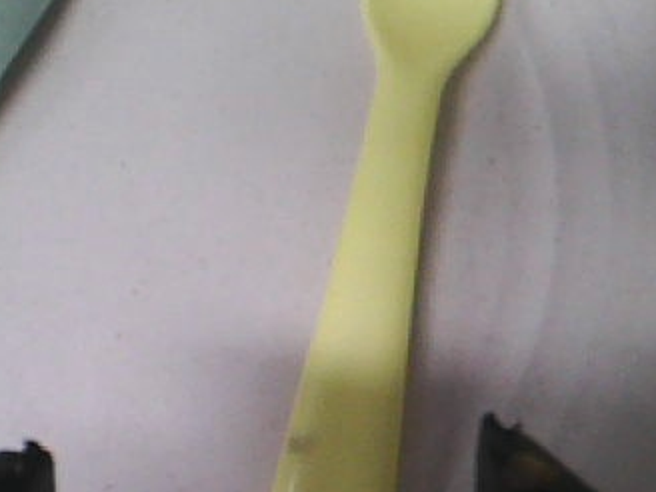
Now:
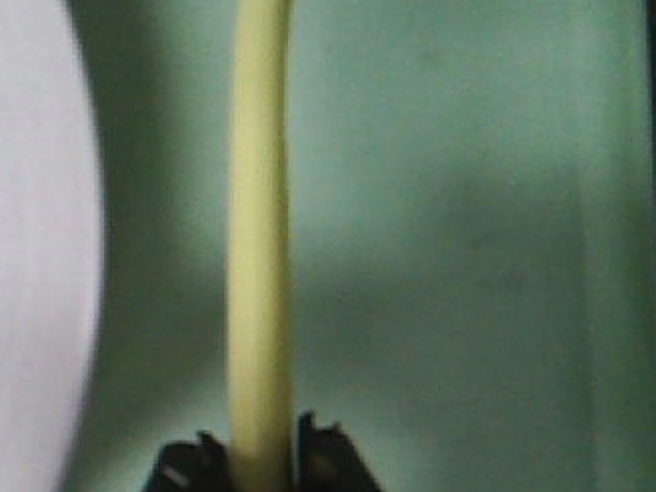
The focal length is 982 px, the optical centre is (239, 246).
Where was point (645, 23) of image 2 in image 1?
out of view
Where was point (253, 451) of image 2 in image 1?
moved
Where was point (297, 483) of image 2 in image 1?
on the gripper
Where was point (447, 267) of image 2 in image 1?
out of view
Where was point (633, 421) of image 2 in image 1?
out of view
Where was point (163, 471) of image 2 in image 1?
on the gripper
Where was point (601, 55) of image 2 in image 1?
out of view
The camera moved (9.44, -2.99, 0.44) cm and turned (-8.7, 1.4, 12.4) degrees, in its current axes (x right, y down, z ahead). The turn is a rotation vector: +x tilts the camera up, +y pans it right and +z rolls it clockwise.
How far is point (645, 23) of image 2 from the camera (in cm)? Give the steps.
Match in image 1: out of view, so can't triangulate
Depth ≈ 15.5 cm
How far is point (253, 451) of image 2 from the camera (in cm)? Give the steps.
Match in image 1: it moved, so can't triangulate
Depth ≈ 10.8 cm
